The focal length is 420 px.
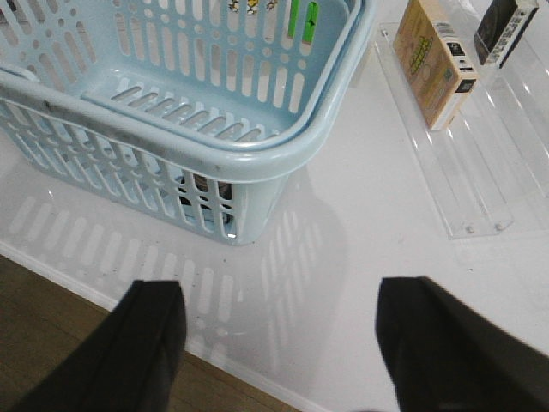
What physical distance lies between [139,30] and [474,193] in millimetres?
415

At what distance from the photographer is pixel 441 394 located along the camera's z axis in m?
0.075

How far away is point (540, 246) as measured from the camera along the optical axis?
438mm

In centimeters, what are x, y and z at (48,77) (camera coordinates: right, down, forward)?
(-22.6, -12.0, 43.2)

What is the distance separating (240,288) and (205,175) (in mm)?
171

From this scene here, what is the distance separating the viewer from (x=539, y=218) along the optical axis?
0.457m

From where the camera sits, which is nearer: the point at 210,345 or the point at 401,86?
the point at 210,345

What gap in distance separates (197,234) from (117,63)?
0.795 feet

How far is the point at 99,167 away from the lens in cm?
36.8

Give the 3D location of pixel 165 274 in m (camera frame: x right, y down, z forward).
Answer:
(-0.098, 0.072, 0.390)

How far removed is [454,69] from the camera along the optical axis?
1.458ft

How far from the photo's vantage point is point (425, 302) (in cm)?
9.9

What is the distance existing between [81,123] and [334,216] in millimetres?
265

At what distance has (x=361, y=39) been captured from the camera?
30.4 cm

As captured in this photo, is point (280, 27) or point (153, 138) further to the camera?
point (280, 27)

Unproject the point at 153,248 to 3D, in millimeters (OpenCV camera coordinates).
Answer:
(-112, 50, 403)

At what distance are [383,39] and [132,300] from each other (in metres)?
0.570

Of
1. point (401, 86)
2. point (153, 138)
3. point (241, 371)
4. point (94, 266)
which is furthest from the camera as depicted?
point (401, 86)

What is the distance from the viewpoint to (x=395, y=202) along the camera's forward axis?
45.3 cm

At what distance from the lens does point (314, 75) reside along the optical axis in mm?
411

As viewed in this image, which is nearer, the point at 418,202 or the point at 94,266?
the point at 94,266

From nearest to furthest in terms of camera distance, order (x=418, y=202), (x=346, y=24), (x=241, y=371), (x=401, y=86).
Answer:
(x=346, y=24)
(x=241, y=371)
(x=418, y=202)
(x=401, y=86)

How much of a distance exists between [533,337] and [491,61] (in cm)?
28.3
